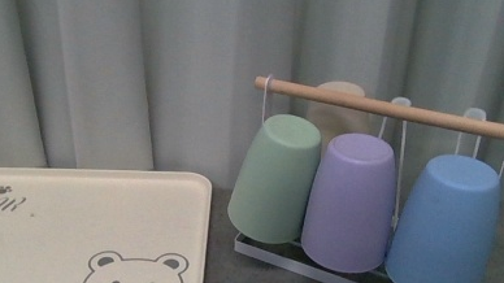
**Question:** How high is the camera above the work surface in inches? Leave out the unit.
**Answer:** 13.9

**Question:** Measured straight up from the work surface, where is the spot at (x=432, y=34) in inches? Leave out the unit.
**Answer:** 7.7

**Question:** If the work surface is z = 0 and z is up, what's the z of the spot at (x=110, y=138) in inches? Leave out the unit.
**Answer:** 2.7

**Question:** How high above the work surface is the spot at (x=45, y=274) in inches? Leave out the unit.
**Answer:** 0.0

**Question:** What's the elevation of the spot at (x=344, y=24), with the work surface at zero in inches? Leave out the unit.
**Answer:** 8.4

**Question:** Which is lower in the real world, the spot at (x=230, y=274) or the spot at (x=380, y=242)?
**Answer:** spot at (x=230, y=274)

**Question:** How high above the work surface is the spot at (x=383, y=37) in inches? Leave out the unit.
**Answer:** 8.0

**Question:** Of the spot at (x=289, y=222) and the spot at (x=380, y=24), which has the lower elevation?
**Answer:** spot at (x=289, y=222)

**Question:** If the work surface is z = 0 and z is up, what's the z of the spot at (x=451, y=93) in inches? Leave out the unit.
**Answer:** 5.3

